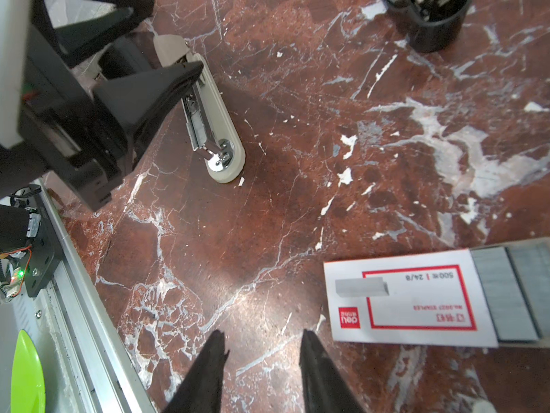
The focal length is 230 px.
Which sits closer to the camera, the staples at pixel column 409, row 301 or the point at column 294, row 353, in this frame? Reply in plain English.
the staples at pixel column 409, row 301
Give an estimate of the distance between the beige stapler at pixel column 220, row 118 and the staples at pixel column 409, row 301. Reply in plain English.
roughly 190 millimetres
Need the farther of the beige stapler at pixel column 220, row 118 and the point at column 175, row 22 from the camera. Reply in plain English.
Probably the point at column 175, row 22.
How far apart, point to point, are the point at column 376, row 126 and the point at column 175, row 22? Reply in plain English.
I get 302 millimetres.
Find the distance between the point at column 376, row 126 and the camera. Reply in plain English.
The camera is 159 millimetres from the point at column 376, row 126.
